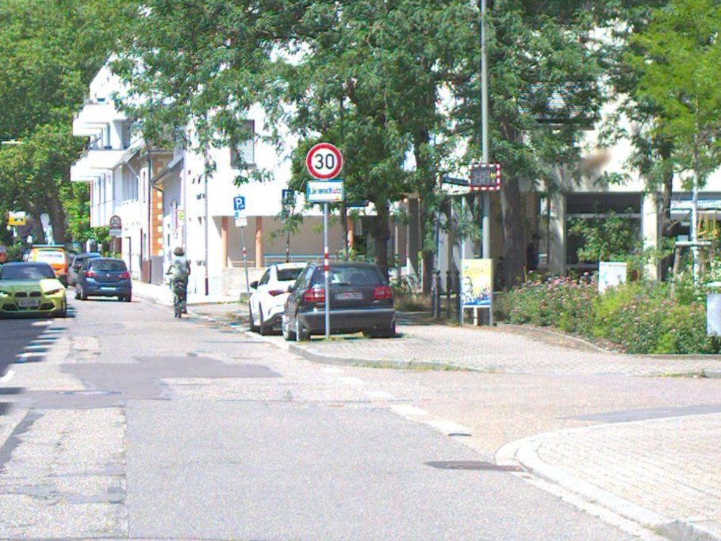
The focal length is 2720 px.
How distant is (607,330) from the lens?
4384cm

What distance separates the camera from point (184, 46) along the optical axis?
5812cm

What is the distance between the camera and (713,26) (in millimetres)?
45453

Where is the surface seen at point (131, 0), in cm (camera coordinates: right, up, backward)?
(-543, 636, -6428)

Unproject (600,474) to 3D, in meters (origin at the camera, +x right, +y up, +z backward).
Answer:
(1.70, -1.44, -19.43)

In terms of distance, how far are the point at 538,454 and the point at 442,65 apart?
3127 cm

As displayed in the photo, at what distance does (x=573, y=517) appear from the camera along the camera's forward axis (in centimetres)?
1647

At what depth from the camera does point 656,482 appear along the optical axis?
1863 cm

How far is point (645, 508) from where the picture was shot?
16865 mm

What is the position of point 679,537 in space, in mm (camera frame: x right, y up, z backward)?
(1777, -1482, -15271)

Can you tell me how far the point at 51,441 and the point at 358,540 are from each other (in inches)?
327

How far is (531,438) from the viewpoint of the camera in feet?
76.9

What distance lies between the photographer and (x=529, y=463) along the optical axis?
68.5ft

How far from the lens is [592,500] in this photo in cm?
1770
